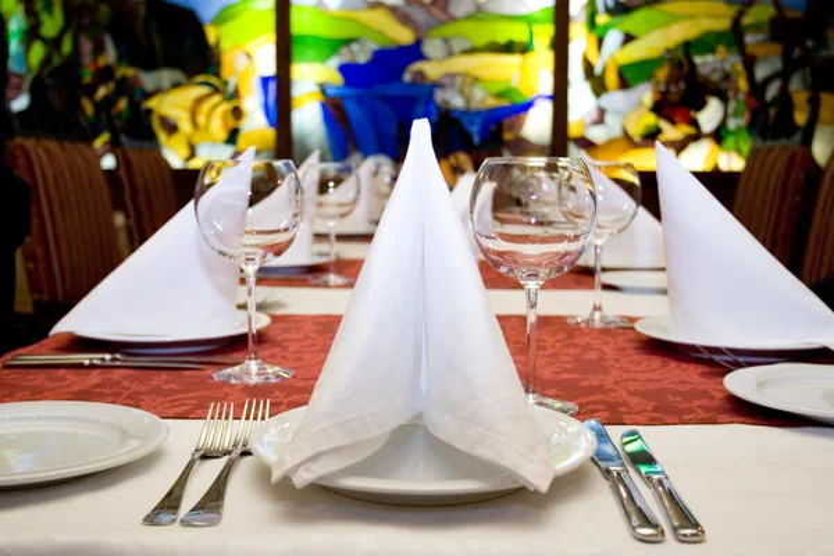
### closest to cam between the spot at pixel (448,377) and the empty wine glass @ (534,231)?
Going with the spot at pixel (448,377).

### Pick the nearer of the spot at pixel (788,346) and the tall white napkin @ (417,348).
Closer: the tall white napkin @ (417,348)

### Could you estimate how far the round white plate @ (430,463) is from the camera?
110.6cm from the camera.

